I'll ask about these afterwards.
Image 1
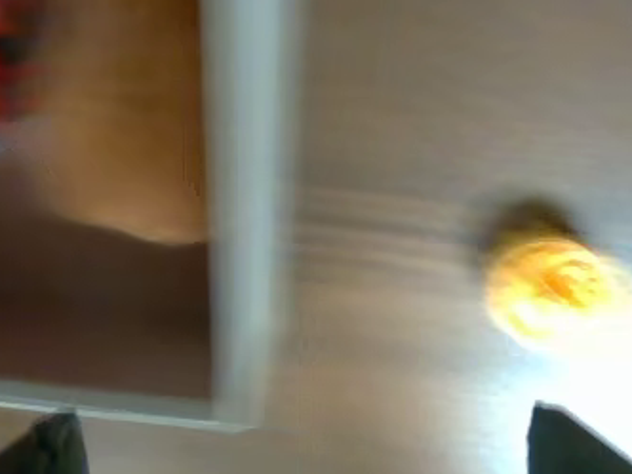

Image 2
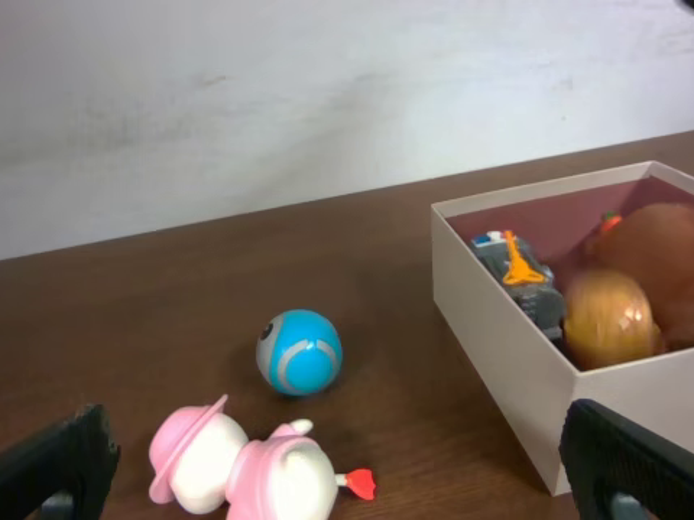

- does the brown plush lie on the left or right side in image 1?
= left
